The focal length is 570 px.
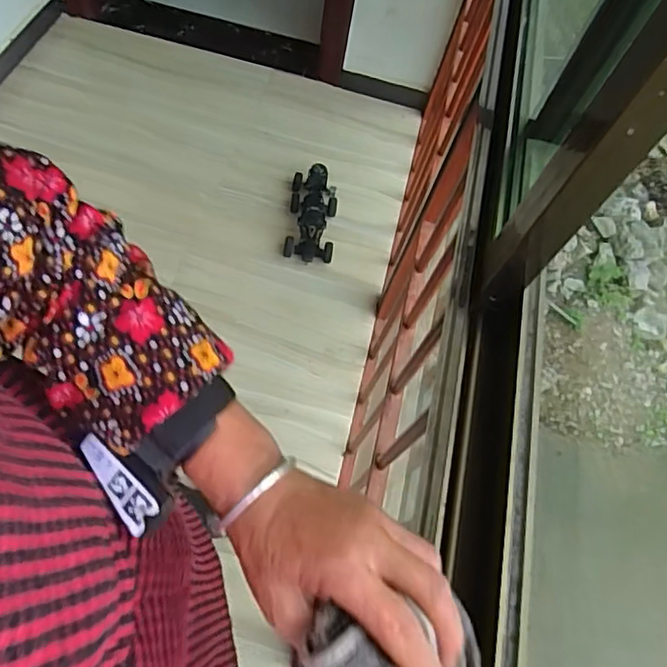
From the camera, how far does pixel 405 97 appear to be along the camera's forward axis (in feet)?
6.008

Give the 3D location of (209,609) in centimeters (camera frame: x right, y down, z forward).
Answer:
(-14.0, 29.1, 70.0)

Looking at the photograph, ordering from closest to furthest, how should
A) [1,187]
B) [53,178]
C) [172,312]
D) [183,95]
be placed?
[1,187], [53,178], [172,312], [183,95]

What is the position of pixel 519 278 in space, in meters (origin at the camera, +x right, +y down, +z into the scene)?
(0.158, -0.052, 0.497)

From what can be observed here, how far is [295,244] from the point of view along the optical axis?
61.18 inches

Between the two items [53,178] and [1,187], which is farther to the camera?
[53,178]

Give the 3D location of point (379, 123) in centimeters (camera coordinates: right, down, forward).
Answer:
(15.2, -71.3, 182.6)

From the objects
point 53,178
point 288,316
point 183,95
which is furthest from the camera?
point 183,95

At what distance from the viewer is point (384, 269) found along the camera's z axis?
1597mm

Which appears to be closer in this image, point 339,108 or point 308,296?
point 308,296

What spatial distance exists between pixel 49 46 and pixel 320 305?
4.104ft

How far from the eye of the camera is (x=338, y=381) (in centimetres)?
145.1

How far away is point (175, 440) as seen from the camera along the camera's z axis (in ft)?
1.091

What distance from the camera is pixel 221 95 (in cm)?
172.2

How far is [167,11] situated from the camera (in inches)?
72.76

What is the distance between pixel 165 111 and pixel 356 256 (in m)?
0.739

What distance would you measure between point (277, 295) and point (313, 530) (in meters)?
1.226

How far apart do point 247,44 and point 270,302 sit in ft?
3.196

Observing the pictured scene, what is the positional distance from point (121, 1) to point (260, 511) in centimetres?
207.7

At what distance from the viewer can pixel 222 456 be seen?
1.138ft

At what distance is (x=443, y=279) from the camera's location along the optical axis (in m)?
0.939

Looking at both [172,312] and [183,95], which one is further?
[183,95]

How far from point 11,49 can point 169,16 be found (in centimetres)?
53.8
